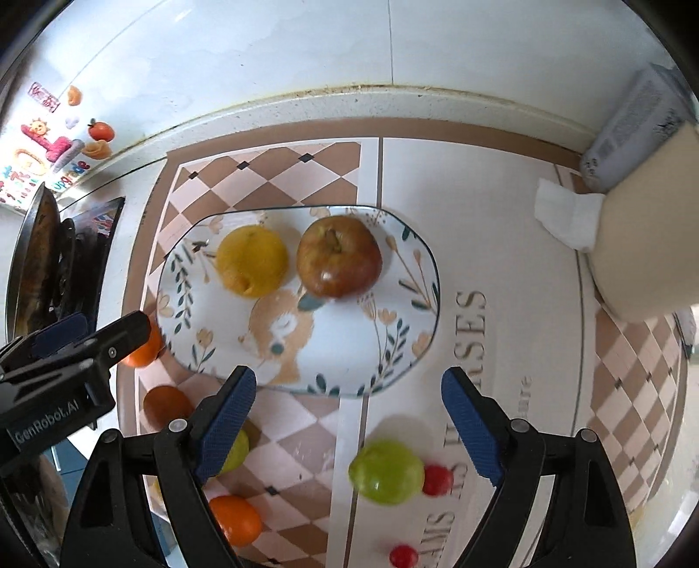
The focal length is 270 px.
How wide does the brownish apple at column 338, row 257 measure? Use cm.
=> My estimate is 6.0 cm.
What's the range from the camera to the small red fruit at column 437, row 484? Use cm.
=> 17.6 cm.
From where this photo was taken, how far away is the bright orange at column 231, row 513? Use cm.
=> That's 17.8 cm.
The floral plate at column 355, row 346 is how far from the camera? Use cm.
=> Its depth is about 22.4 cm.
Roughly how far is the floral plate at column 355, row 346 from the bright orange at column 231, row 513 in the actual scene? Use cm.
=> ~21.0 cm
